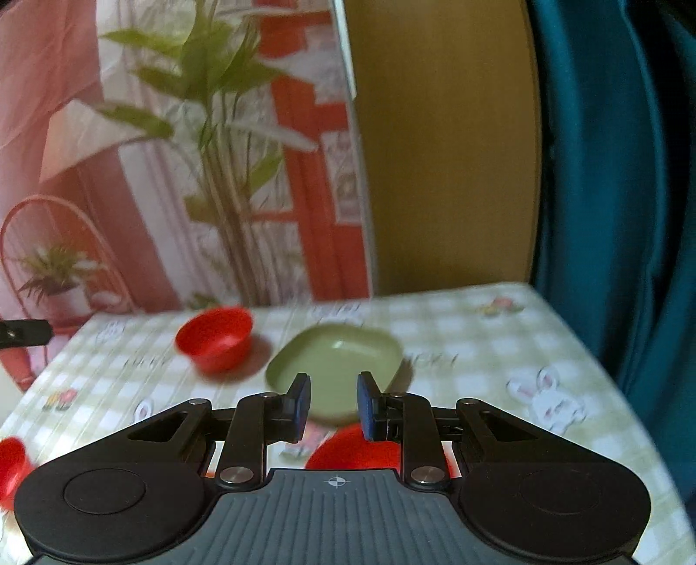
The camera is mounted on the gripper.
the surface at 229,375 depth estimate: 41.6 centimeters
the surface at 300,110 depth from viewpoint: 42.5 centimeters
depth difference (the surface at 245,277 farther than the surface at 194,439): 52.7 centimeters
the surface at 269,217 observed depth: 52.2 centimeters
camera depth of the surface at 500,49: 35.1 centimeters
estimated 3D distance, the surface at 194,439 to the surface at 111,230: 63.7 centimeters
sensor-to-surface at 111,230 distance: 52.9 centimeters
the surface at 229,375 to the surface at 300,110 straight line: 39.7 centimeters
